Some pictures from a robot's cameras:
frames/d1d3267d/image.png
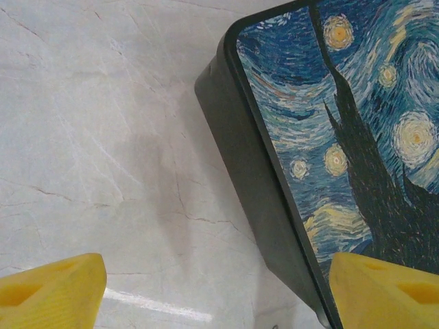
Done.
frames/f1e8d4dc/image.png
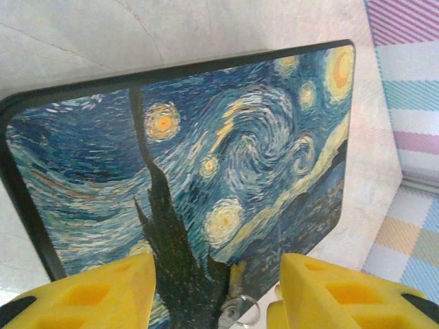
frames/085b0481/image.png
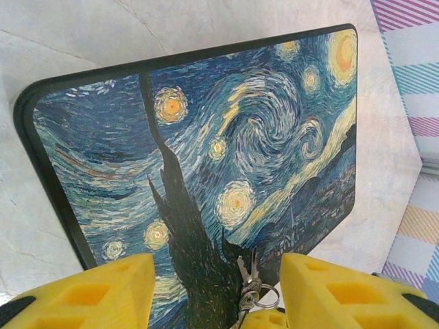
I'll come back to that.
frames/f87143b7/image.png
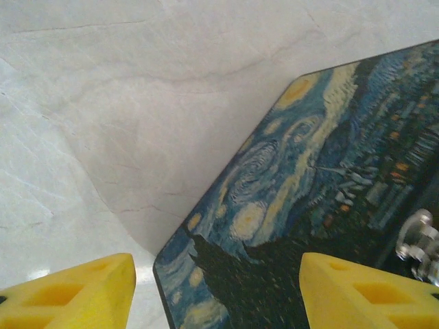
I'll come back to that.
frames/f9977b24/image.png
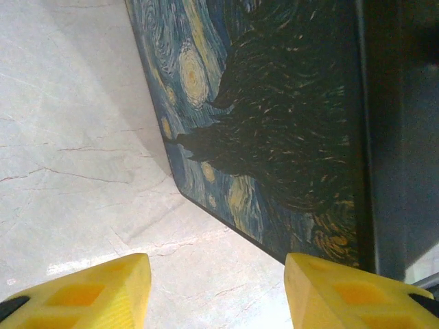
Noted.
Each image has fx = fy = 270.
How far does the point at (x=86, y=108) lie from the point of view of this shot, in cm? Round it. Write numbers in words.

Twenty centimetres.

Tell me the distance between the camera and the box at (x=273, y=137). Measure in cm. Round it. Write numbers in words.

Ten centimetres.

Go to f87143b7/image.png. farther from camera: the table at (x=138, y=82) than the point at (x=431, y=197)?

Yes.

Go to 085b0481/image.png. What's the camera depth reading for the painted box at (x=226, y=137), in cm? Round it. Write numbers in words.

Fifteen centimetres.

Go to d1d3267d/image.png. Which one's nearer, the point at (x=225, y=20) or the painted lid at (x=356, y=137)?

The painted lid at (x=356, y=137).

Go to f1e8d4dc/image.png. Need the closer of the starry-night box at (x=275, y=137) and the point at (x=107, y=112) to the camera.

The point at (x=107, y=112).

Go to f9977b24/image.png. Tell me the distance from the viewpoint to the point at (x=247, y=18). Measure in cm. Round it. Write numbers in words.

Nine centimetres.

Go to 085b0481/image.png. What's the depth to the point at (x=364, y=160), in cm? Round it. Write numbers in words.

Forty-nine centimetres.

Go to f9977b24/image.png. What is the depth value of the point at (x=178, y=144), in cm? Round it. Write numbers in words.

Nineteen centimetres.

